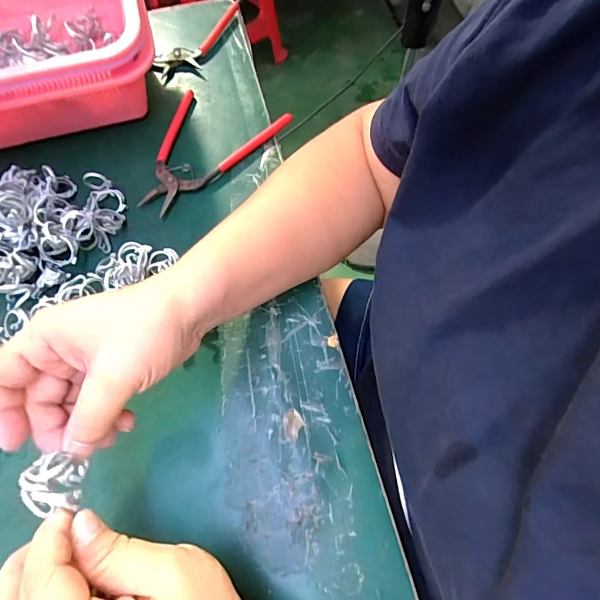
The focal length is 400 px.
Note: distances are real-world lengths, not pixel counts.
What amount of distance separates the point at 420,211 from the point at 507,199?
48mm

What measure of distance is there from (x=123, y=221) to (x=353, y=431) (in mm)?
260

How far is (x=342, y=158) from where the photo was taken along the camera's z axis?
0.963 ft

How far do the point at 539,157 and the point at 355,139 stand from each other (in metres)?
0.16

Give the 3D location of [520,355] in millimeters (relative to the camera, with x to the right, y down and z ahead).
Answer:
(93, 24, 172)

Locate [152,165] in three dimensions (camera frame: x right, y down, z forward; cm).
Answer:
(-14.3, -13.0, 37.8)

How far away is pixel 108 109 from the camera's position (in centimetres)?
36.6

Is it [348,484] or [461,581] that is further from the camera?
[348,484]

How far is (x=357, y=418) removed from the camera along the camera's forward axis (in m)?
0.28

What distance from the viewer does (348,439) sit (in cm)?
27.7

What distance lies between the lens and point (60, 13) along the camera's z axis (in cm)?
39.2

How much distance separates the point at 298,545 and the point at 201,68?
0.46 metres

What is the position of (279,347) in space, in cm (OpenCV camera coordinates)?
(-1.6, 3.6, 30.4)

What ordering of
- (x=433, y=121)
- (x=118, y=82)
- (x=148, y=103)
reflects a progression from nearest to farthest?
(x=433, y=121)
(x=118, y=82)
(x=148, y=103)

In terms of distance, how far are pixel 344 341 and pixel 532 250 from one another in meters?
0.30

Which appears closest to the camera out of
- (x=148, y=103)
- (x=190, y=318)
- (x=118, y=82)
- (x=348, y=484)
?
(x=190, y=318)

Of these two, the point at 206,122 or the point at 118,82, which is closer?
the point at 118,82

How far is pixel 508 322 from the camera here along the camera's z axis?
17.4cm

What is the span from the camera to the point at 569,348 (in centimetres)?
16.0

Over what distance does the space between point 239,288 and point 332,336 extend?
95 millimetres

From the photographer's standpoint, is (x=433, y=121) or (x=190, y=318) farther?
(x=190, y=318)

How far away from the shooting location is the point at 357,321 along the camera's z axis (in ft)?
1.50

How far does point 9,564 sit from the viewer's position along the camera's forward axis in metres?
0.18
